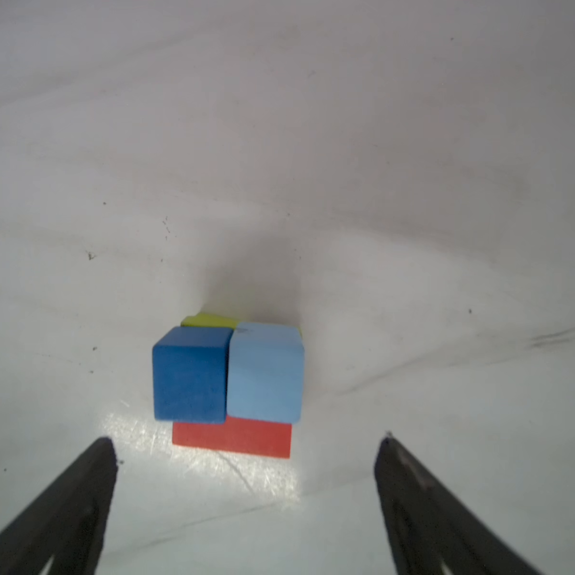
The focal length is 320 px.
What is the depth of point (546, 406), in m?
0.176
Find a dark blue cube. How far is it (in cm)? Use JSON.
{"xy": [190, 373], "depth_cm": 12.9}
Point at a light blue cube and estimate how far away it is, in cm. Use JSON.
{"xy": [265, 373], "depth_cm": 12.6}
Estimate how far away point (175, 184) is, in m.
0.184
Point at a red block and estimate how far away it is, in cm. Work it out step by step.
Pixel: (232, 437)
Edge pixels: (173, 427), (290, 441)
Apparent span = √((290 - 173)² + (441 - 427)²) = 118 px
Physical span ≈ 5.9 cm
Distance = focal length · physical span / apparent span = 320 · 5.9 / 118 = 16.0 cm
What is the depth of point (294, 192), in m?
0.179
